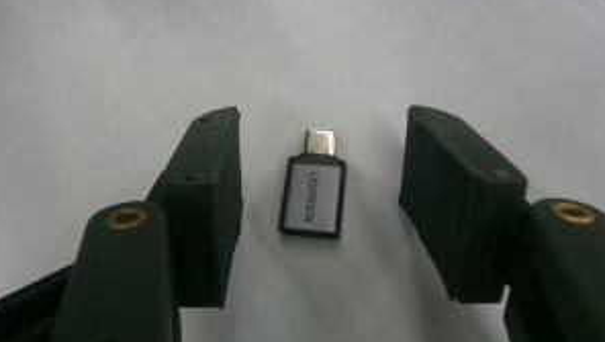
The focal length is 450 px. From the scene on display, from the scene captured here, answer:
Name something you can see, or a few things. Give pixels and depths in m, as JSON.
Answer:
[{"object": "adapter", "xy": [315, 195], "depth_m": 0.103}]

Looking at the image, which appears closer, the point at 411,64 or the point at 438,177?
the point at 438,177

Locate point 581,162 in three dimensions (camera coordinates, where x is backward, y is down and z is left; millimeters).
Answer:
(-106, -2, -66)

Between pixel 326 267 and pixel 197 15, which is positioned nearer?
pixel 326 267

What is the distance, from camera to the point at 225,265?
81 millimetres

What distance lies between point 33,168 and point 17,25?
2.18 inches

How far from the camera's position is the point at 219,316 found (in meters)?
0.103

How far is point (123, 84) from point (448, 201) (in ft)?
0.322

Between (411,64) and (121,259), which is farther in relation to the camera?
(411,64)

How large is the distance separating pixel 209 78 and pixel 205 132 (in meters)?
0.042

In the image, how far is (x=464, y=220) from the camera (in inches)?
2.87

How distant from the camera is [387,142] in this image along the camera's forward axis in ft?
0.372

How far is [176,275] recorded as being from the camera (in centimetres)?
7.3

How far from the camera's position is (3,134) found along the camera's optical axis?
0.418 feet

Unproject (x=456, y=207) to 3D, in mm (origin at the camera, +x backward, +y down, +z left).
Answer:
(-75, 6, -26)

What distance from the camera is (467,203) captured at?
0.236 ft

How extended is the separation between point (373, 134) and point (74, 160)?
82 mm

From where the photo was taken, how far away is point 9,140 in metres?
0.126
